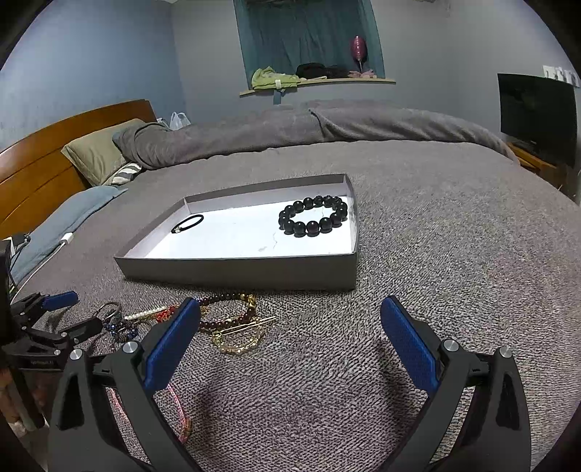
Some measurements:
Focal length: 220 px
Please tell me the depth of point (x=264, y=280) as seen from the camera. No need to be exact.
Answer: From the viewpoint of this photo, point (x=264, y=280) is 0.18 metres away.
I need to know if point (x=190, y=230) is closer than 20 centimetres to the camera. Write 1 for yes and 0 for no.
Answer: 0
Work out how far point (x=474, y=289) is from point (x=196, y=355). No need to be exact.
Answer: The distance from point (x=474, y=289) to point (x=196, y=355) is 0.22 metres.
